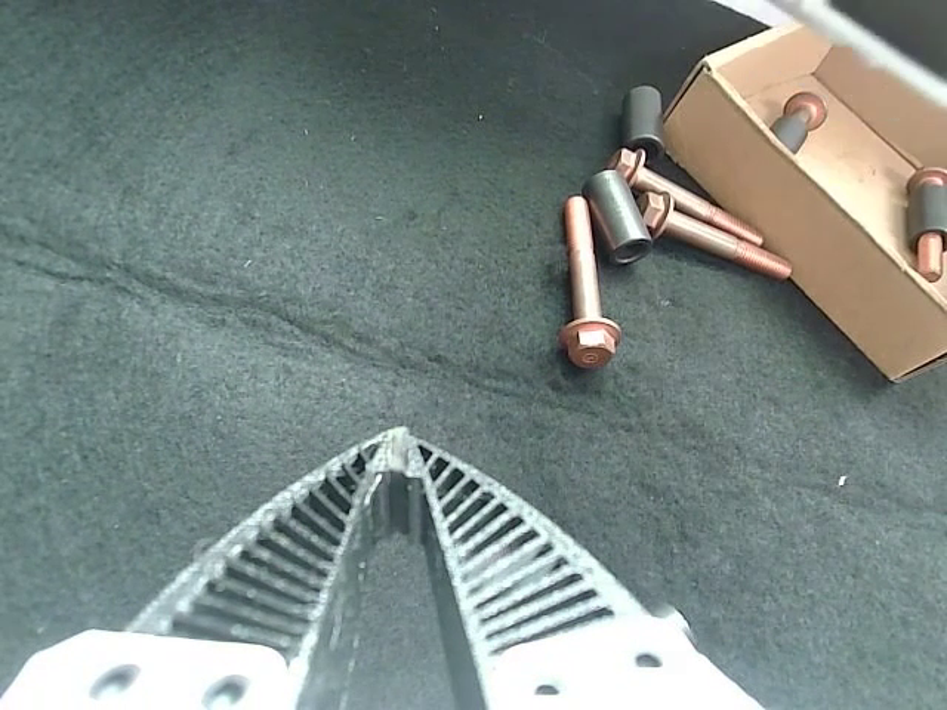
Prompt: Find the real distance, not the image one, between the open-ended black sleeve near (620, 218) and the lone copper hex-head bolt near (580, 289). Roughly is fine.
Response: approx. 37 mm

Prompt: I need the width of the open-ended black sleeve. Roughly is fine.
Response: approx. 16 mm

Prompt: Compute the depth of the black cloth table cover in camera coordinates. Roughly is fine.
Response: approx. 224 mm

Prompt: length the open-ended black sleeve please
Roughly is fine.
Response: approx. 37 mm

